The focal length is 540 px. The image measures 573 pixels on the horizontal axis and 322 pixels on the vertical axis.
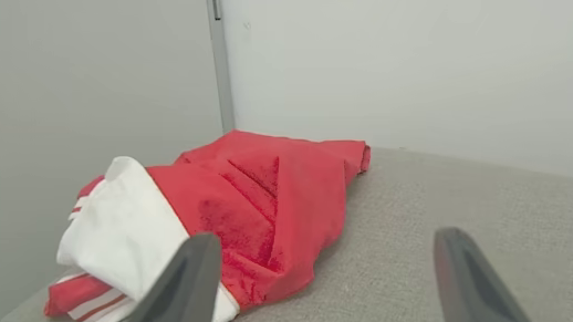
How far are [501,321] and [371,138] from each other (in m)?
0.70

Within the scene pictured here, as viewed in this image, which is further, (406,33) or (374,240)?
(406,33)

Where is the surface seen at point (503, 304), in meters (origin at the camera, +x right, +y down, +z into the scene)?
(0.033, 0.022, 0.079)

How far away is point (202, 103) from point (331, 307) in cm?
53.1

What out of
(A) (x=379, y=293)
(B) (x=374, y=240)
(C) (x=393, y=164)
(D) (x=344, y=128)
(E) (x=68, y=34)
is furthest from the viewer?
(D) (x=344, y=128)

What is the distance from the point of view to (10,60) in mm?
543

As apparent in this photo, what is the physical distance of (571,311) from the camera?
0.29 m

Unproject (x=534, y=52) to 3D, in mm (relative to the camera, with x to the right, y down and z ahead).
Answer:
(289, -128, 614)

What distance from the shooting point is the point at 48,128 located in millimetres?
591

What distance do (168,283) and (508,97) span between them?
0.63 m

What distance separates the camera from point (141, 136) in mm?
706

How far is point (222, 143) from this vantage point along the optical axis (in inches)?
18.62

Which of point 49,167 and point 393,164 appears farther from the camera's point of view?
point 49,167

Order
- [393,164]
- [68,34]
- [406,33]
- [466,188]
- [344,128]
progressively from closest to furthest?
1. [466,188]
2. [393,164]
3. [68,34]
4. [406,33]
5. [344,128]

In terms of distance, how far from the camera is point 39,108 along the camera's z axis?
57.6cm

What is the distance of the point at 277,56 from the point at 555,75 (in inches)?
14.87

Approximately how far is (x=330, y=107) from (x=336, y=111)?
0.01 metres

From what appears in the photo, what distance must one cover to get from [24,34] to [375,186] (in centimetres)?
36.3

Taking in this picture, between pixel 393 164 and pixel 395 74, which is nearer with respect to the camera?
pixel 393 164

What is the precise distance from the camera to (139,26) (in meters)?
0.68

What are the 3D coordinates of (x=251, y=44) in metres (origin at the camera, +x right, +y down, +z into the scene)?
(-0.048, -0.167, 0.810)

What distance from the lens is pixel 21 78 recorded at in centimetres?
55.6

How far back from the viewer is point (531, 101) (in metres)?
0.63
